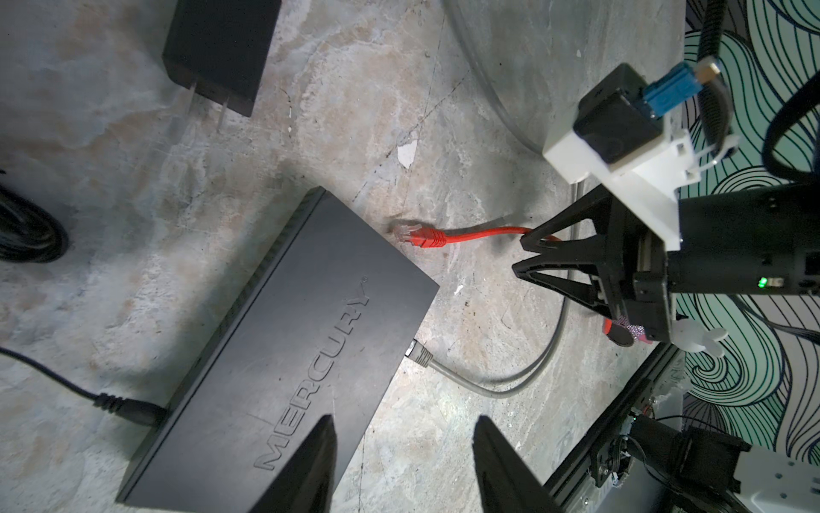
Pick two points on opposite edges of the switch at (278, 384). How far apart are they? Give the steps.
True size ≈ 10.4 cm
Edge pixels: (211, 339), (361, 439)
Apparent size = √((361 - 211)² + (439 - 339)²) = 180 px
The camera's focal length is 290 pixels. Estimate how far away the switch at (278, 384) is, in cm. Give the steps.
Distance from the camera = focal length × true size / apparent size = 290 × 10.4 / 180 = 16.8 cm
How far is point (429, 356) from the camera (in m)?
0.215
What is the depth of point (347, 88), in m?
0.179
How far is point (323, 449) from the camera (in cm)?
7.8
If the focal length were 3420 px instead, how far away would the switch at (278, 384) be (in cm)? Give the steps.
Distance from the camera = focal length × true size / apparent size = 3420 × 10.4 / 180 = 197.6 cm
